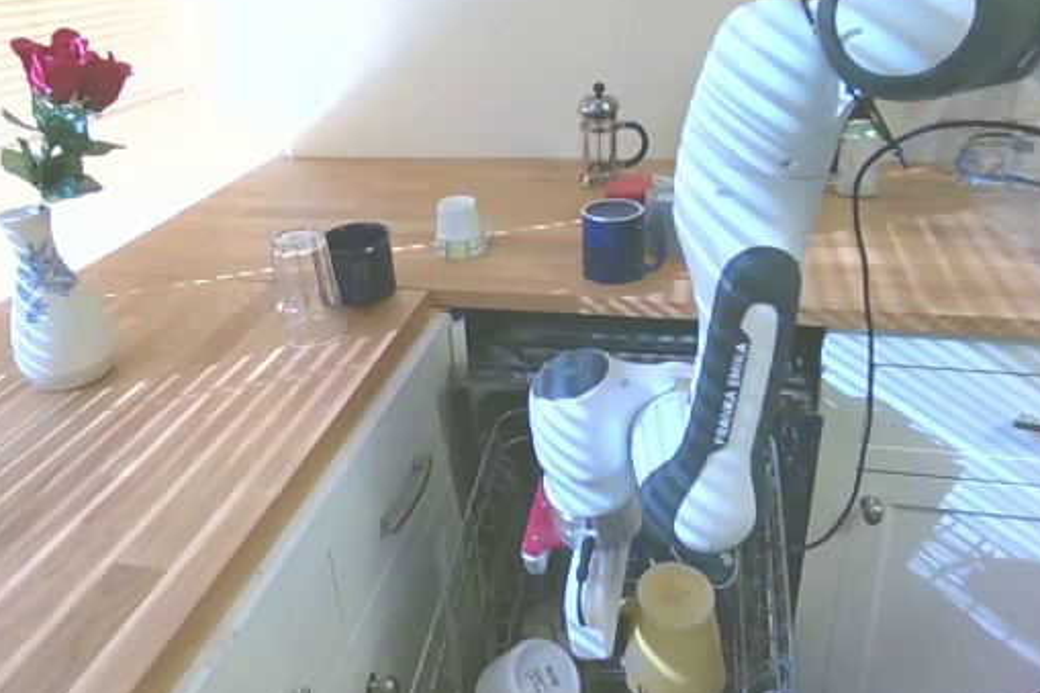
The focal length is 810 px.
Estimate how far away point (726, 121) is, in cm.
54.4
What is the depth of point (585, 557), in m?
0.72
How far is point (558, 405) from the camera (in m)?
0.68
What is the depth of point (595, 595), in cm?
70.8
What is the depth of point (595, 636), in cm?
71.5
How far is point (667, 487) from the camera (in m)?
0.61
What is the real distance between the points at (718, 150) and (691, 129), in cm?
2.7
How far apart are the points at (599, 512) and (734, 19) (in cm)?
43.1
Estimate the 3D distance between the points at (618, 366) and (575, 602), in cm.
20.6
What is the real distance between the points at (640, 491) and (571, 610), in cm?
16.2
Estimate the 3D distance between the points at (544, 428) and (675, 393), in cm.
11.6
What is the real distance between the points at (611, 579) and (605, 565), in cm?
3.4
